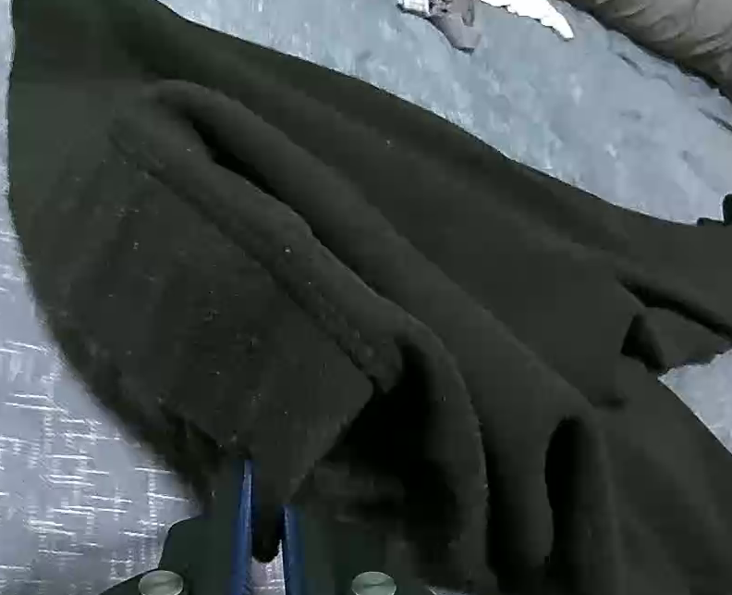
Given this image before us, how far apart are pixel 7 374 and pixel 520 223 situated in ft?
0.840

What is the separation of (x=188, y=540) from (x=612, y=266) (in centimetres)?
30.1

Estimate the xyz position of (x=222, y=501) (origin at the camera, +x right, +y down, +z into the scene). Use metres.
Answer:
(-0.026, 0.039, 0.100)

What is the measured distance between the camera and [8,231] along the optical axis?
192 millimetres

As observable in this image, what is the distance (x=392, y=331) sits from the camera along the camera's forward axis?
14.0cm

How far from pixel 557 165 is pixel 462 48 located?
15.1 cm

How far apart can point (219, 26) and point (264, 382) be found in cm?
29.2

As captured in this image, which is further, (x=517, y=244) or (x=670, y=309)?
(x=670, y=309)

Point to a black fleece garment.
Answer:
[354,265]

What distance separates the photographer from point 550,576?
200 millimetres

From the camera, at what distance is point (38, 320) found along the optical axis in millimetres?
181

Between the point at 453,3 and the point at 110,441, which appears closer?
the point at 110,441

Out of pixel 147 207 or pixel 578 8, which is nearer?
pixel 147 207

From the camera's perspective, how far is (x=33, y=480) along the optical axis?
15.4 cm

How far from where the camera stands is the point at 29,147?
202mm

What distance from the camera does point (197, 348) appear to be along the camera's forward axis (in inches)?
5.86

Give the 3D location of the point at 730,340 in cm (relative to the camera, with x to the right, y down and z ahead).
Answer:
(30.8, 3.1, 40.3)

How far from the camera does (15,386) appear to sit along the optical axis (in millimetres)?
165
